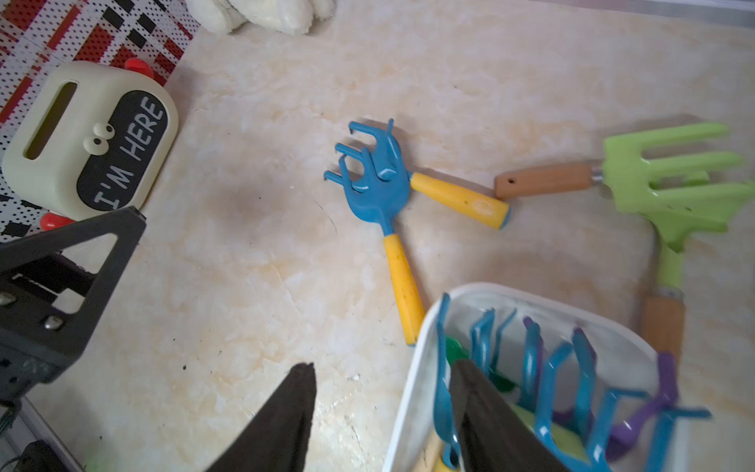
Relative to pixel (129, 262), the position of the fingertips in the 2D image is lower.
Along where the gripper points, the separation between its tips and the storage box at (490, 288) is 100 millimetres.
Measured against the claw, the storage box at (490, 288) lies right.
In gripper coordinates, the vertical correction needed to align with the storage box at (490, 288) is 37 millimetres down.
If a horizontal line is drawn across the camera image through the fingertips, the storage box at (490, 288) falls above it.
